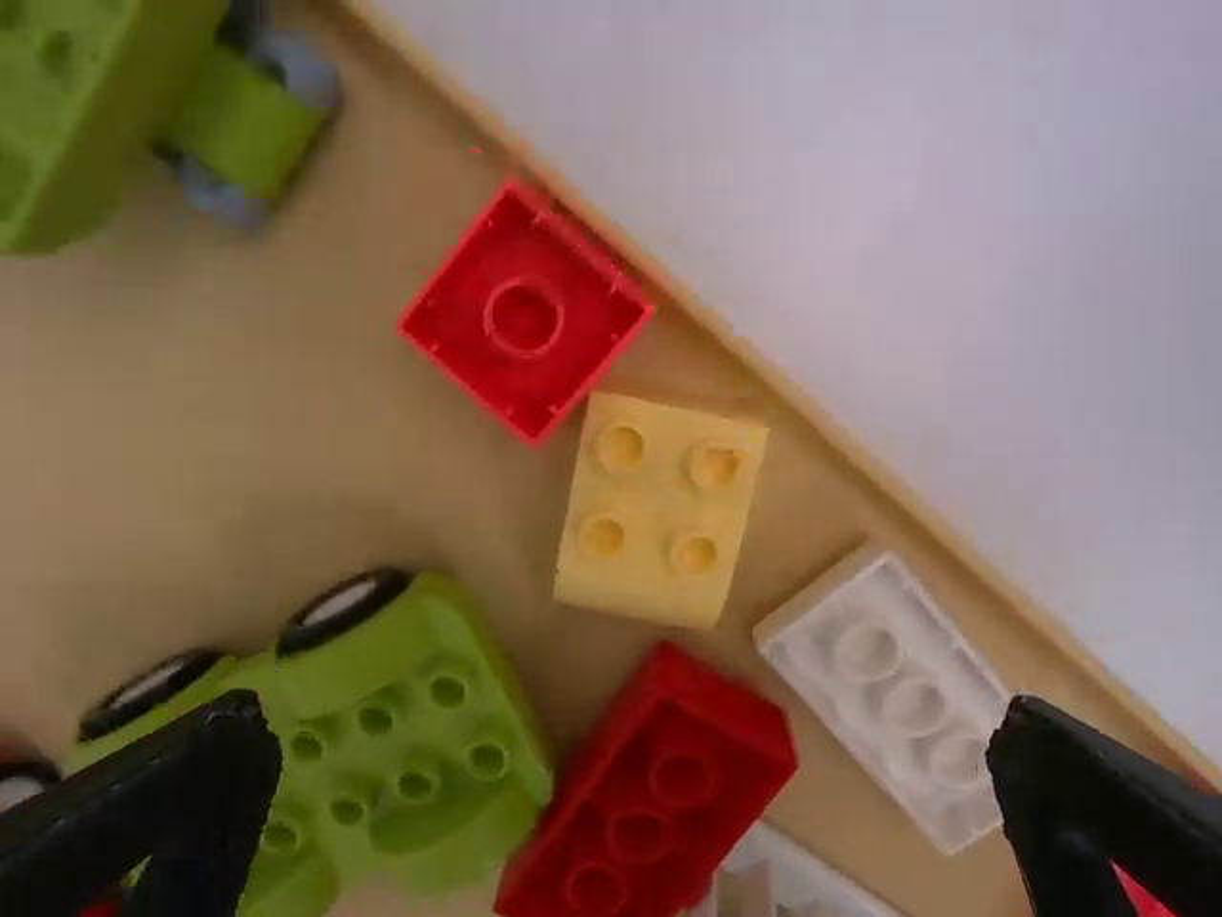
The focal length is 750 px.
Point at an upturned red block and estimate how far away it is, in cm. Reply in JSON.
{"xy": [527, 314], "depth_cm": 12.5}
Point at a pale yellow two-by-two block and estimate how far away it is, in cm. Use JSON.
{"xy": [659, 509], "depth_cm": 13.2}
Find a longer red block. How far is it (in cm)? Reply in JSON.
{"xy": [659, 789], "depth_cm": 14.5}
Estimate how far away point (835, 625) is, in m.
0.14
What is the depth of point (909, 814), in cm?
15.7
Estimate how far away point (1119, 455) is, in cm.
15.1
